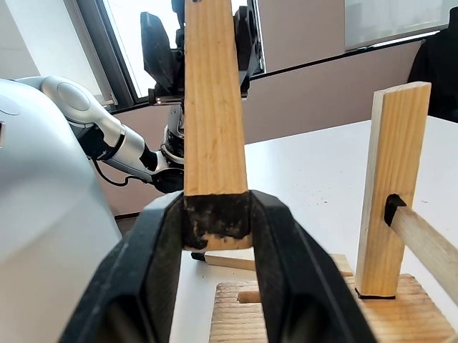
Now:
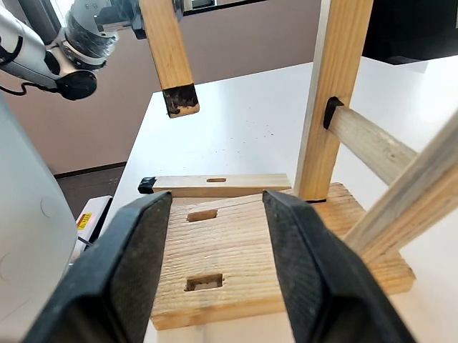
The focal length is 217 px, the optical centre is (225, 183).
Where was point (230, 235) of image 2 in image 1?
hidden
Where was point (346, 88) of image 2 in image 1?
[407, 187]
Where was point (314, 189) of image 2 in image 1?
[380, 285]
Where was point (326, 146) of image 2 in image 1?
[390, 242]
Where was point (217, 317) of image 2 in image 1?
out of view
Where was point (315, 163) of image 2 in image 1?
[378, 257]
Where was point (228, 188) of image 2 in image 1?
hidden
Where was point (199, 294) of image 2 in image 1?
out of view
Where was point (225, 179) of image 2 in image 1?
hidden
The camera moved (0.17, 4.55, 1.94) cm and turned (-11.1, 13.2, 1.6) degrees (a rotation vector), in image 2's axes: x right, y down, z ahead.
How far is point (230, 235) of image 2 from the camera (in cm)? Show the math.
Same point in image 1: hidden, so can't triangulate
Estimated depth ~ 24.3 cm
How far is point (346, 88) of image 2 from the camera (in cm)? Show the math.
Same point in image 1: (407, 187)
Lens distortion: small
Without the rotation = (407, 187) rotated by (11.1, -13.2, -1.6) degrees = (336, 143)
Parallax in y = 143 - 88 = 55 px
Pixels from centre = 143 - 183 = -40 px
Depth = (focal length * move down - pixels from centre * move ahead) / parallax = (217 * 4.55 - (-40) * 1.94) / 55 = (987.35 - (-77.6)) / 55 = 1064.95 / 55 = 19.4 cm
